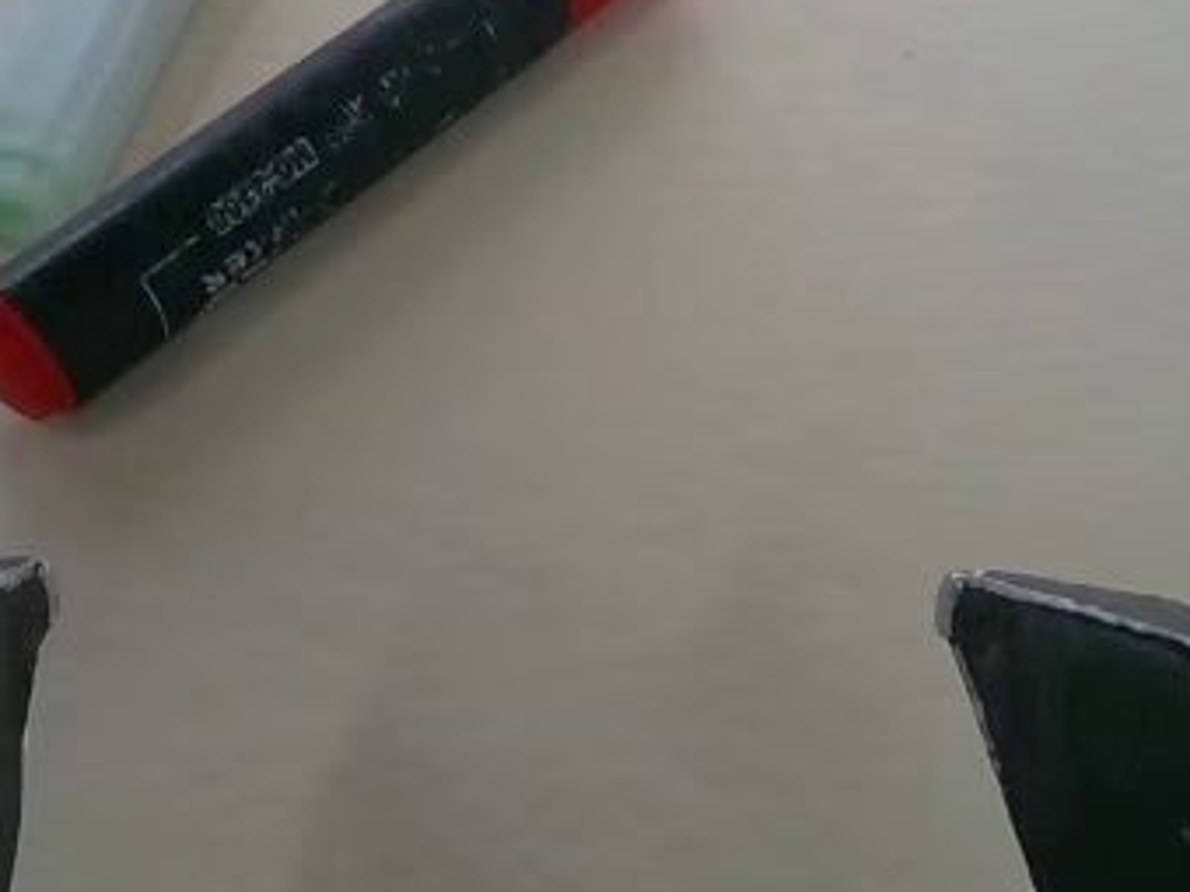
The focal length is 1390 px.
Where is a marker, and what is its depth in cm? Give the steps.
Pixel: (309, 145)
Endpoints: (287, 68), (373, 182)
Size in pixels = √((373 − 287)² + (182 − 68)²) = 143 px
True size ≈ 1.8 cm
Depth = focal length × true size / size in pixels = 1390 × 1.8 / 143 = 17.5 cm
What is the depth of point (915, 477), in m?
0.14
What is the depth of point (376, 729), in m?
0.13
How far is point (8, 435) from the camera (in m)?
0.17
